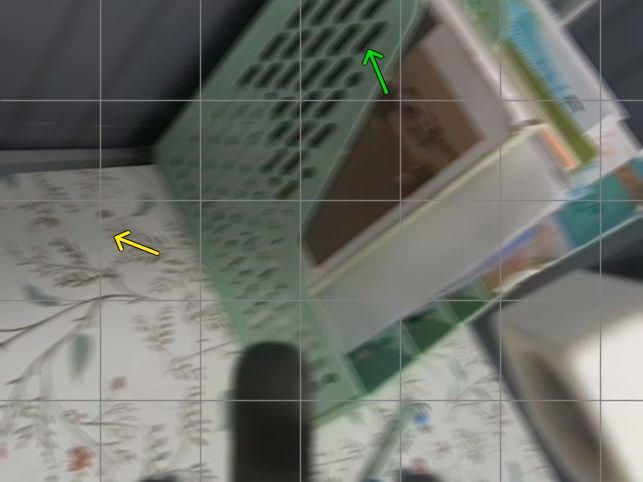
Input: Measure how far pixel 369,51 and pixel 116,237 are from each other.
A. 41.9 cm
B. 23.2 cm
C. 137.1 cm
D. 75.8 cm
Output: B
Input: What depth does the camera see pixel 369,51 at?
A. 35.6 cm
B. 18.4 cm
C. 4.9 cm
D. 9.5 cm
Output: A
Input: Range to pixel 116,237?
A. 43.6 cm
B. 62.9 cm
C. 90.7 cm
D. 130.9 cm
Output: A
